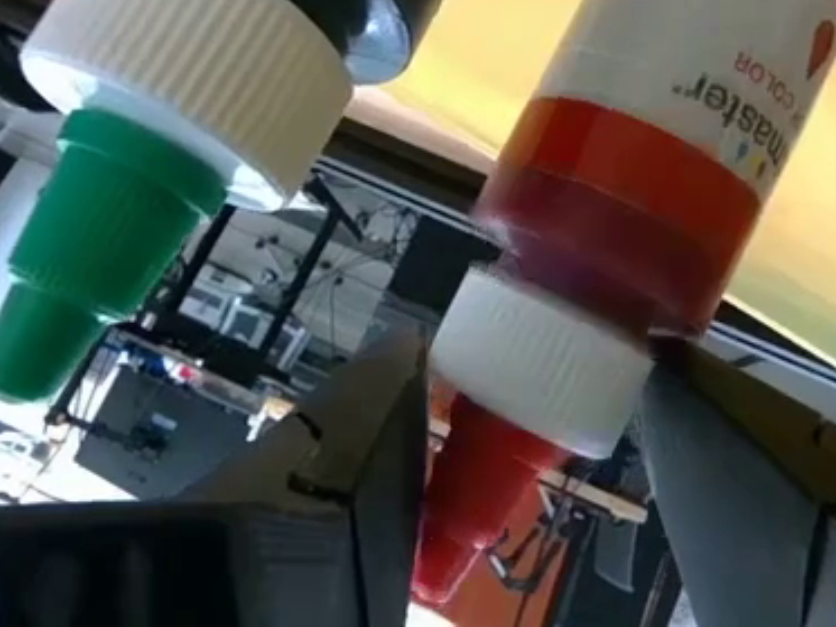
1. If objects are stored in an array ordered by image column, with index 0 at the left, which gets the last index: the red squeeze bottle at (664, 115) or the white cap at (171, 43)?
the red squeeze bottle
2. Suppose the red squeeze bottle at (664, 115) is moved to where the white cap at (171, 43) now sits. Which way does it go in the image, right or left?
left
